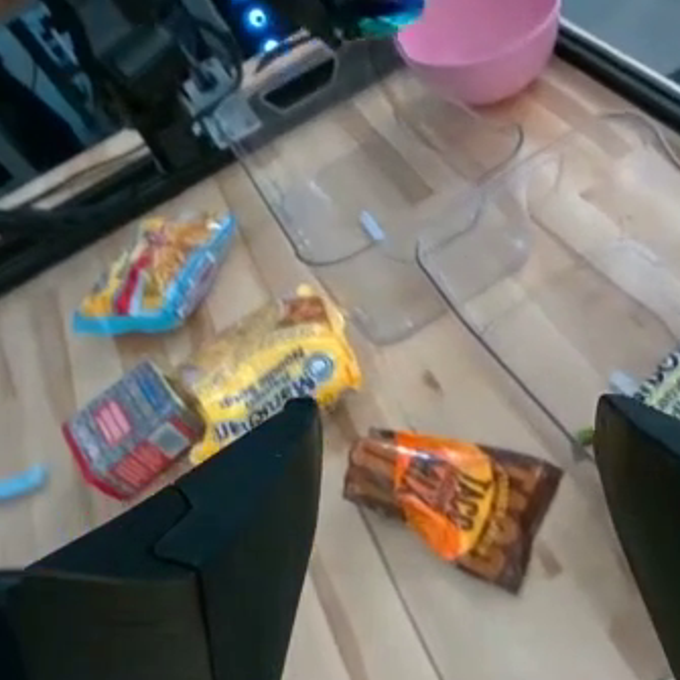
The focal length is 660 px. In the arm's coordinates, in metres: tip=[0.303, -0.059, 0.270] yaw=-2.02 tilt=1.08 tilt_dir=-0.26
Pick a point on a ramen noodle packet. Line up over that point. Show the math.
Ramen noodle packet: pixel (465, 490)
Where the gripper would land: below the image
Gap right in the image ≈ -0.068 m
Gap up in the image ≈ 0.116 m
Image right, in the arm's axes = (cos(yaw), sin(yaw)) = (cos(-2.02), sin(-2.02)) = (-0.434, -0.901)
Image up, in the arm's axes = (-sin(yaw), cos(yaw)) = (0.901, -0.434)
Move = gap right × image right + gap up × image up = -0.068 × (-0.434, -0.901) + 0.116 × (0.901, -0.434) = (0.134, 0.011) m
Goal = tip + move = (0.303, -0.059) + (0.134, 0.011) = (0.437, -0.048) m
Length of the move = √(0.134² + 0.011²) = 0.134 m
Lined up to begin with (within 0.02 m)? 0.134 ≥ 0.02, so no
